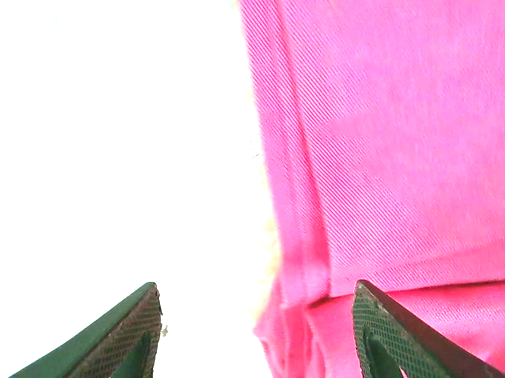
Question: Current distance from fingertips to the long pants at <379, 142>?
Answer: roughly 10.2 cm

